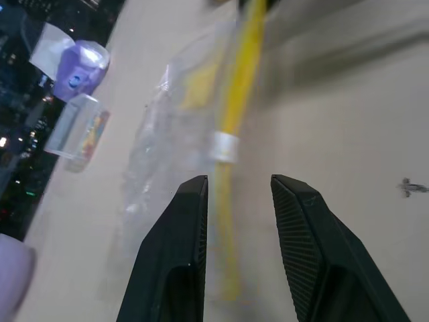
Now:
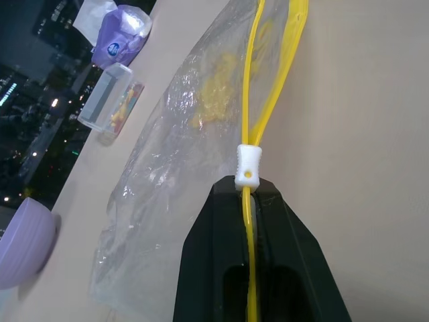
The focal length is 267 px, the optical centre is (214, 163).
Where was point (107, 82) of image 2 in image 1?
[73, 112]
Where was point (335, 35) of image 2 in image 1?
[270, 59]
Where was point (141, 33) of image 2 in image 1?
[101, 65]
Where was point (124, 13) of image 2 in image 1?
[82, 48]
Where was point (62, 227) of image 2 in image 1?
[39, 257]
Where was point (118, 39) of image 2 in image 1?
[78, 72]
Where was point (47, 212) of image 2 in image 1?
[21, 246]
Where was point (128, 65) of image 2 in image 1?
[90, 95]
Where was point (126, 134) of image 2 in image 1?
[98, 158]
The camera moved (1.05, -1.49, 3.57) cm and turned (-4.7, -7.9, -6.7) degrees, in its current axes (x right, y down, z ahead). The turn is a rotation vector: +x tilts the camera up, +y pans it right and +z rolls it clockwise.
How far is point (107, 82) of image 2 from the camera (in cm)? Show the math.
Match in image 1: (73, 112)
Lens distortion: small
Without the rotation = (73, 112) rotated by (4.7, 7.9, 6.7) degrees = (122, 79)
Parallax in x = 122 - 107 = 15 px
Pixels from centre = 122 - 214 = -92 px
Depth = (focal length × move right - pixels from centre × move ahead) / parallax = (267 × 1.05 - (-92) × 3.57) / 15 = (280.35 - (-328.44)) / 15 = 608.79 / 15 = 40.6 cm
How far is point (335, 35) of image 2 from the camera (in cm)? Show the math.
Match in image 1: (270, 59)
Lens distortion: small
Without the rotation = (270, 59) rotated by (4.7, 7.9, 6.7) degrees = (327, 38)
Parallax in x = 327 - 335 = -8 px, too small to triangulate
Estimated depth ≈ 14.0 cm
